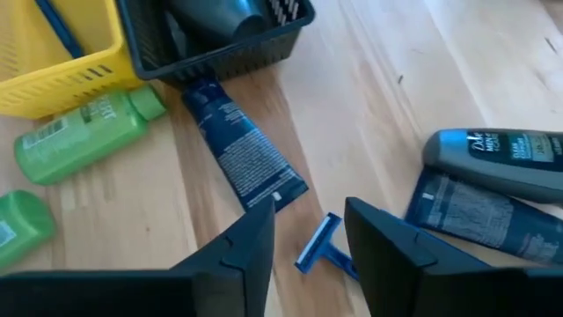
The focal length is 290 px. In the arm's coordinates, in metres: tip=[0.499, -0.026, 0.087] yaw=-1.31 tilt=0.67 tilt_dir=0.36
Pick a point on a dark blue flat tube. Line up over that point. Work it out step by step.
Dark blue flat tube: at (242, 145)
Spot straight below the gripper: (312, 224)
Error right in the picture ≈ -0.045 m
Error up in the picture ≈ 0.048 m
Picture right, in the arm's axes = (cos(yaw), sin(yaw)) = (cos(-1.31), sin(-1.31)) = (0.258, -0.966)
Picture up, in the arm's axes = (-sin(yaw), cos(yaw)) = (0.966, 0.258)
Move = error right × picture right + error up × picture up = -0.045 × (0.258, -0.966) + 0.048 × (0.966, 0.258) = (0.035, 0.056) m
Goal = tip + move = (0.499, -0.026) + (0.035, 0.056) = (0.534, 0.030) m
Length of the move = √(0.035² + 0.056²) = 0.066 m
Lined up before the move (within 0.02 m)? 0.066 ≥ 0.02, so no
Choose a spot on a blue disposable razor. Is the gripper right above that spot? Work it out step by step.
Blue disposable razor: at (318, 245)
Spot straight below the gripper: (312, 224)
Error right in the picture ≈ 0.004 m
Error up in the picture ≈ -0.013 m
Picture right, in the arm's axes = (cos(yaw), sin(yaw)) = (cos(-1.31), sin(-1.31)) = (0.258, -0.966)
Picture up, in the arm's axes = (-sin(yaw), cos(yaw)) = (0.966, 0.258)
Move = error right × picture right + error up × picture up = 0.004 × (0.258, -0.966) + (-0.013) × (0.966, 0.258) = (-0.012, -0.007) m
Goal = tip + move = (0.499, -0.026) + (-0.012, -0.007) = (0.487, -0.033) m
Length of the move = √((-0.012)² + (-0.007)²) = 0.014 m
Lined up (within 0.02 m)? 0.014 < 0.02, so yes
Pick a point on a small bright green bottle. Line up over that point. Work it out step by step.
Small bright green bottle: at (84, 129)
Spot straight below the gripper: (312, 224)
Error right in the picture ≈ -0.150 m
Error up in the picture ≈ 0.059 m
Picture right, in the arm's axes = (cos(yaw), sin(yaw)) = (cos(-1.31), sin(-1.31)) = (0.258, -0.966)
Picture up, in the arm's axes = (-sin(yaw), cos(yaw)) = (0.966, 0.258)
Move = error right × picture right + error up × picture up = -0.150 × (0.258, -0.966) + 0.059 × (0.966, 0.258) = (0.018, 0.160) m
Goal = tip + move = (0.499, -0.026) + (0.018, 0.160) = (0.517, 0.134) m
Length of the move = √(0.018² + 0.160²) = 0.161 m
Lined up before the move (within 0.02 m)? 0.161 ≥ 0.02, so no
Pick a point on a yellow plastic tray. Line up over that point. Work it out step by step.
Yellow plastic tray: at (53, 80)
Spot straight below the gripper: (312, 224)
Error right in the picture ≈ -0.157 m
Error up in the picture ≈ 0.081 m
Picture right, in the arm's axes = (cos(yaw), sin(yaw)) = (cos(-1.31), sin(-1.31)) = (0.258, -0.966)
Picture up, in the arm's axes = (-sin(yaw), cos(yaw)) = (0.966, 0.258)
Move = error right × picture right + error up × picture up = -0.157 × (0.258, -0.966) + 0.081 × (0.966, 0.258) = (0.038, 0.173) m
Goal = tip + move = (0.499, -0.026) + (0.038, 0.173) = (0.537, 0.147) m
Length of the move = √(0.038² + 0.173²) = 0.177 m
Lined up before the move (within 0.02 m)? 0.177 ≥ 0.02, so no
